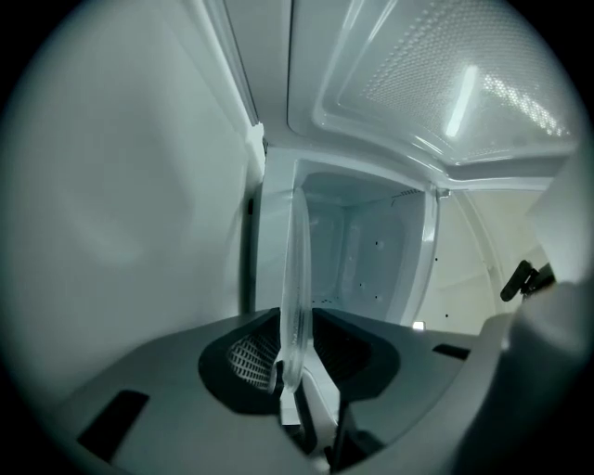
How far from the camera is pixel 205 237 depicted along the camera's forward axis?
0.241 ft

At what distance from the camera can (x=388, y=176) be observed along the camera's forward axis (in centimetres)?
13.4

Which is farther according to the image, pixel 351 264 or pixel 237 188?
pixel 351 264

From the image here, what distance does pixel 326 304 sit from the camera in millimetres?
370

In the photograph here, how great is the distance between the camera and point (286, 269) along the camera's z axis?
12.5 cm

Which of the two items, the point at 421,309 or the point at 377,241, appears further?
the point at 377,241

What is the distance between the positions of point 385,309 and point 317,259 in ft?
0.751

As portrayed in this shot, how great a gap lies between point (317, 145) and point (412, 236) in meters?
0.172

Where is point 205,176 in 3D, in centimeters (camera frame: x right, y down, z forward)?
(-5.0, -3.3, 6.4)

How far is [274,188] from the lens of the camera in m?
0.120

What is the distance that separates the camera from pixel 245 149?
114 mm

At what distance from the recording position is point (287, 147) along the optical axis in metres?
0.117

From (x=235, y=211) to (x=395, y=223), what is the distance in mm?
235

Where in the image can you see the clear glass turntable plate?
[300, 277]

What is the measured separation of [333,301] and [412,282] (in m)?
0.267

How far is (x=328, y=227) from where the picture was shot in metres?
0.398

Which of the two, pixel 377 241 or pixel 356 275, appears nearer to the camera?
pixel 377 241

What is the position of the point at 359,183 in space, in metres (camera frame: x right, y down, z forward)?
(0.093, -0.082, 0.195)
